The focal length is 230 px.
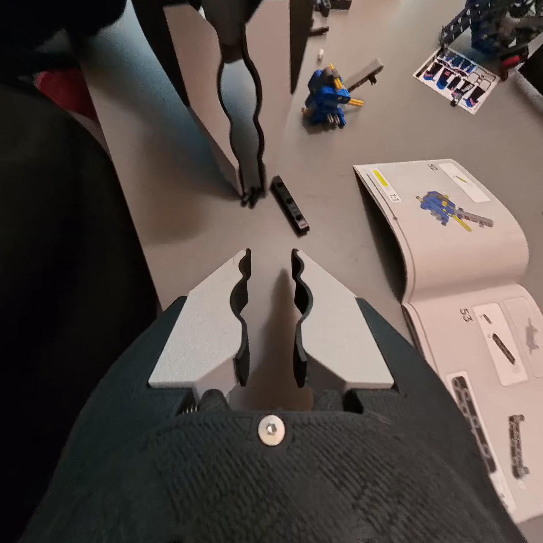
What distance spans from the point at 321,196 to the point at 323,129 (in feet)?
0.249

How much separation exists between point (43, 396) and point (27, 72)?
0.290 metres

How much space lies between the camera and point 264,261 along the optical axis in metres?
0.170

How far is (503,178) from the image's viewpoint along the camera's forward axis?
22.1cm

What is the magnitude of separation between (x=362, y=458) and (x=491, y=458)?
175mm

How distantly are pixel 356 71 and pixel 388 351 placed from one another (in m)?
0.303

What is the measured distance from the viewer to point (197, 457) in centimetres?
4.5

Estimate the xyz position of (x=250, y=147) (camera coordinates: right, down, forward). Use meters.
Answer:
(-0.019, -0.109, 0.200)

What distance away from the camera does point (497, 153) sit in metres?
0.230

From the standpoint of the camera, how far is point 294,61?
0.134 metres

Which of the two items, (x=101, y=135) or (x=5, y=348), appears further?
(x=101, y=135)

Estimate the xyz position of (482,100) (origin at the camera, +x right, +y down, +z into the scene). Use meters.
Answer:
(0.234, -0.190, 0.253)

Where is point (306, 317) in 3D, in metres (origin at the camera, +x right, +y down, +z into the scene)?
(0.013, 0.017, 0.084)

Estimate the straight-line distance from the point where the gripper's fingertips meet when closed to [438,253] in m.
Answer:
0.122

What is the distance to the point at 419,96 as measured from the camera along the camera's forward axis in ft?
0.804

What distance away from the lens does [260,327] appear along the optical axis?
0.155m

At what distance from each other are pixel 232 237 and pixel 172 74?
100mm

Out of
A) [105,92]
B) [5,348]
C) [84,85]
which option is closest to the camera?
[5,348]

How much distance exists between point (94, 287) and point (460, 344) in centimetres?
26.2

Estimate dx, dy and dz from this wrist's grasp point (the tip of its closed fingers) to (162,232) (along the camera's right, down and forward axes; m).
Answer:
(-0.080, -0.014, 0.015)

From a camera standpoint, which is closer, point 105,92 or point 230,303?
point 230,303

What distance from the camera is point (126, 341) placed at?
16.1 cm

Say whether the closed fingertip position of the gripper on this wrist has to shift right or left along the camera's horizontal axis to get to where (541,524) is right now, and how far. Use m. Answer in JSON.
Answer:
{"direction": "right", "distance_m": 0.161}

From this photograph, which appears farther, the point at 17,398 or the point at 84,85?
the point at 84,85

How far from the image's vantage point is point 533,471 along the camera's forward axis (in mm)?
144

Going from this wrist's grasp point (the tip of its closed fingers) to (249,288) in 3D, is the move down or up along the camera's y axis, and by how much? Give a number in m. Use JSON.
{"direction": "down", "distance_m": 0.026}

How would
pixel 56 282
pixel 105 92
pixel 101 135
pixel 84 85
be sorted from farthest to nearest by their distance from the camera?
pixel 84 85 > pixel 101 135 > pixel 105 92 > pixel 56 282
